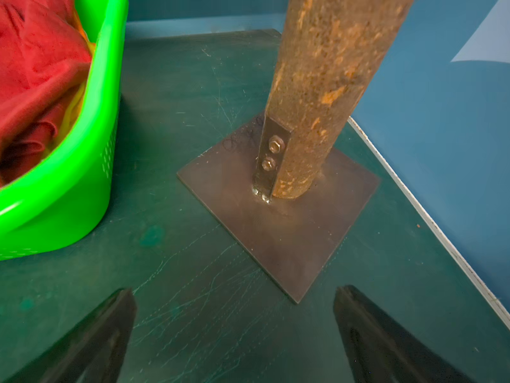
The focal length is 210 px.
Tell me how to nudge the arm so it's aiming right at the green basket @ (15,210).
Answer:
left: 9.1 cm, then up: 3.9 cm
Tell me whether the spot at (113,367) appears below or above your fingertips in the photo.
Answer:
below
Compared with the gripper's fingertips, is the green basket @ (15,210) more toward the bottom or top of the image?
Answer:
top
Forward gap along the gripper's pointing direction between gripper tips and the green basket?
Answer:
1.3 cm
